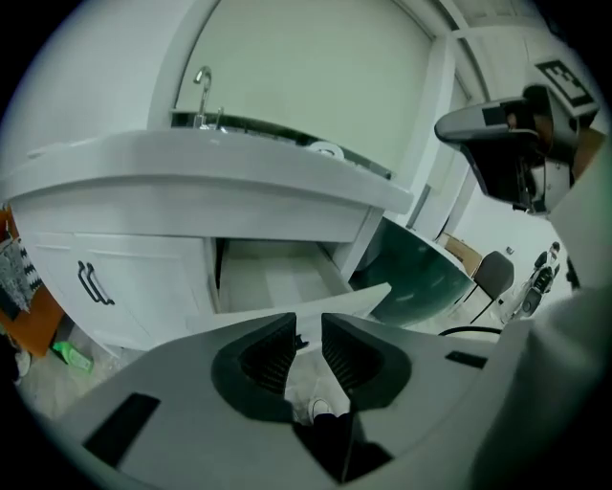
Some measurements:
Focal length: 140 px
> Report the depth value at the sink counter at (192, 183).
14.6 centimetres
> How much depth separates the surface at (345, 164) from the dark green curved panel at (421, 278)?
36.0 centimetres
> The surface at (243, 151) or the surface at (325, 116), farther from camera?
the surface at (325, 116)
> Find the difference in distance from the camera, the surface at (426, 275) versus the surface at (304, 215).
26.0 centimetres
